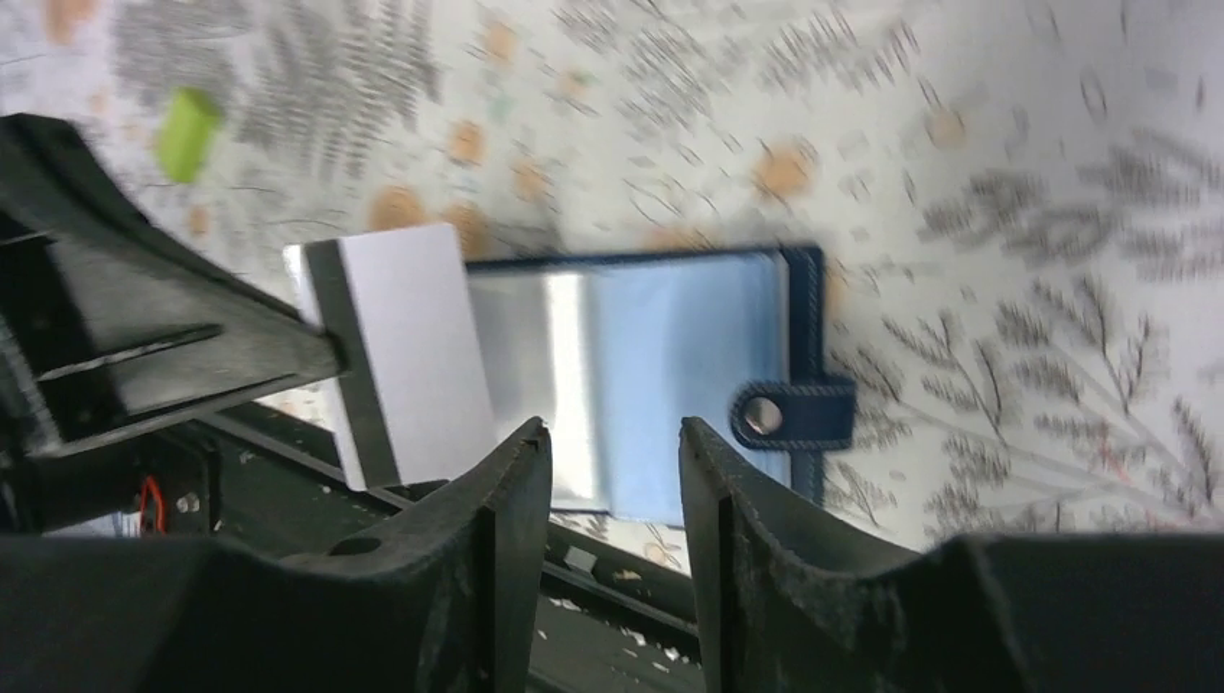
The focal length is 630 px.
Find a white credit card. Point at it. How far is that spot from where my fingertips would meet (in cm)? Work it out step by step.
Where the fingertips would meet: pixel (614, 430), depth ≈ 14.9 cm
White credit card: pixel (380, 282), depth ≈ 19.6 cm
Forward = object depth − fingertip depth = 19.6 − 14.9 = 4.7 cm
Right of the fingertips ≈ -7.4 cm
Down from the fingertips ≈ -4.1 cm
Straight-line distance = √(forward² + right² + down²) = √(4.7² + (-7.4)² + (-4.1)²) = 9.7 cm
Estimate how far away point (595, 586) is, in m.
0.271
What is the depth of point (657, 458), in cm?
22.5
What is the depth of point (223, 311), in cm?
18.7
